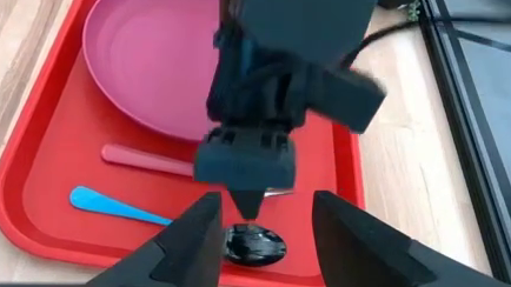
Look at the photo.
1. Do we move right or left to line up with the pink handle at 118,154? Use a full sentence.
To line up with the pink handle at 118,154, the gripper must shift left.
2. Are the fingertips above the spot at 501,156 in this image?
No.
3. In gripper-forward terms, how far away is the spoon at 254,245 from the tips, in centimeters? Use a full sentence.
Measured along the approach axis, the fingertips are short of the spoon at 254,245 by 19.3cm.
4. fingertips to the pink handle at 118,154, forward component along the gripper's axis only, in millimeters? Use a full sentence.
Looking down the gripper's axis, the fingertips are behind the pink handle at 118,154 by 247mm.
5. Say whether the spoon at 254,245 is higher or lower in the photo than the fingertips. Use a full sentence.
In the photo, the spoon at 254,245 appears lower than the fingertips.
